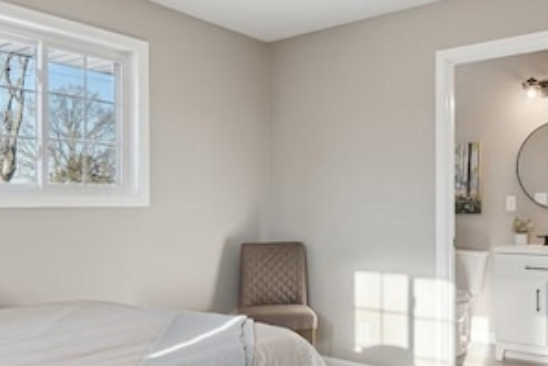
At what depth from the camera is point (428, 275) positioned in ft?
11.5

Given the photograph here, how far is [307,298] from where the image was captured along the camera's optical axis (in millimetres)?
4146

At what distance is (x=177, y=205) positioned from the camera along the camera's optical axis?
12.6 ft

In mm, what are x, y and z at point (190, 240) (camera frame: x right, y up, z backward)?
(-524, -381, -3885)

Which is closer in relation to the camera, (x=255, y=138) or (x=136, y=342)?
(x=136, y=342)

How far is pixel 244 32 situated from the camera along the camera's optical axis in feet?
14.0

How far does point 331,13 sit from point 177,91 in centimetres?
114

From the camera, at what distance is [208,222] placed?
401 centimetres

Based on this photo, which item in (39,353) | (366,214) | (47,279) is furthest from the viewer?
(366,214)

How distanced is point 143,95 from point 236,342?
7.31 ft

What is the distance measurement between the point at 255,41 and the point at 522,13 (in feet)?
6.68

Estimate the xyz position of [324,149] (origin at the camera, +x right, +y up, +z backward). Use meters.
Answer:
(0.38, 0.24, -4.09)

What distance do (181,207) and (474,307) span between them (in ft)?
8.30

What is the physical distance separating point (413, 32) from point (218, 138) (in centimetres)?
152

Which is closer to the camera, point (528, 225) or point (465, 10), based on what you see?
point (465, 10)

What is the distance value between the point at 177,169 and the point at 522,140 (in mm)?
2820

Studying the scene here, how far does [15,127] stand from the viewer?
323 cm

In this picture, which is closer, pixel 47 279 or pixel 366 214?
pixel 47 279

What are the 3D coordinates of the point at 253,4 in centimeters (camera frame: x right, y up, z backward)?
(-11, 112, -368)

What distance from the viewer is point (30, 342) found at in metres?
2.04

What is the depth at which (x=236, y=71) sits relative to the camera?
4266 millimetres

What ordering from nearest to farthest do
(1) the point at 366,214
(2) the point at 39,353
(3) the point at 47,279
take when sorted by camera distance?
(2) the point at 39,353 < (3) the point at 47,279 < (1) the point at 366,214

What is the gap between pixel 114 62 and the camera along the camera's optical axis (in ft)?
12.0
